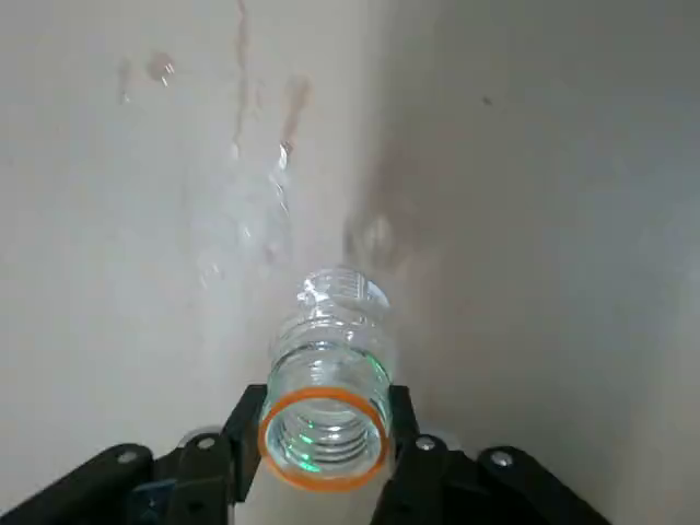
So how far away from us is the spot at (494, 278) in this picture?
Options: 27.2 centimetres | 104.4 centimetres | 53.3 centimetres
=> 27.2 centimetres
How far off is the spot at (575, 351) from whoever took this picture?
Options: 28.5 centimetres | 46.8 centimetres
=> 28.5 centimetres
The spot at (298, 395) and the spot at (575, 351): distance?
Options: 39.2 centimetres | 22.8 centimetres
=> 22.8 centimetres
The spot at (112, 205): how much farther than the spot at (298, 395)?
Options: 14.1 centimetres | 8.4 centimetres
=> 14.1 centimetres
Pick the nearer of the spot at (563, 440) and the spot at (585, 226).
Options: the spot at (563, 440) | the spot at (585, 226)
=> the spot at (585, 226)
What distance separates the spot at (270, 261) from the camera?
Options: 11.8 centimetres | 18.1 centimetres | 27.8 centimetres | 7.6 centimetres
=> 27.8 centimetres
